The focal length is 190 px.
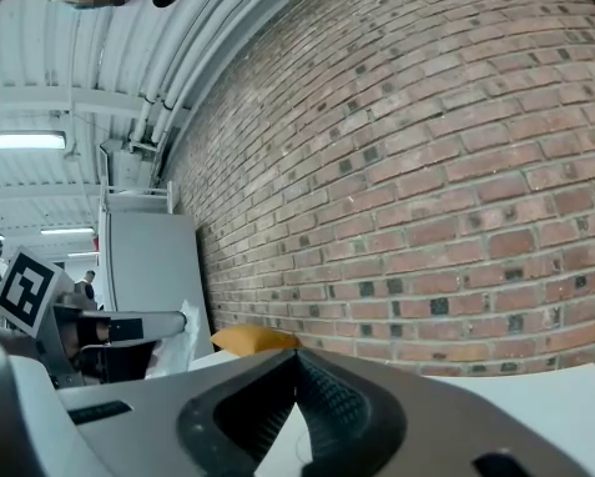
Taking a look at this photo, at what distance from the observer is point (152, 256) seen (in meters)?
0.884

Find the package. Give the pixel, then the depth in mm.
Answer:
(187, 341), 149 mm

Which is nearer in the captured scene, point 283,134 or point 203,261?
point 283,134

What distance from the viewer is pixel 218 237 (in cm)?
103.8

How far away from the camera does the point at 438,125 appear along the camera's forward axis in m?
0.367

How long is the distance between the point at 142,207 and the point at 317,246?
189.2 cm

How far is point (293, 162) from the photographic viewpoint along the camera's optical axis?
666 millimetres

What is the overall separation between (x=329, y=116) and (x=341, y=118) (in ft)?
0.147

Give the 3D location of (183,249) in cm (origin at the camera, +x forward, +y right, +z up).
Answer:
(103.8, -68.6, -5.3)

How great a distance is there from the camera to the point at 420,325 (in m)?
0.388

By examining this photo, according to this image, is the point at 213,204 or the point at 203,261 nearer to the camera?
the point at 213,204

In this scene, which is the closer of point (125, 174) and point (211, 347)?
point (211, 347)

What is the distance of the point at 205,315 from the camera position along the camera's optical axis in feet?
3.367

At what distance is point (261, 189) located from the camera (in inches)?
30.87

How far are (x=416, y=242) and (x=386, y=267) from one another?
9.7 centimetres

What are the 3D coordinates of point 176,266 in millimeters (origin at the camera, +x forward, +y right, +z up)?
(973, -703, -151)

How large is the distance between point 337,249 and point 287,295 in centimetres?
27.3

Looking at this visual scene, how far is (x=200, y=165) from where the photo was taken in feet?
4.139
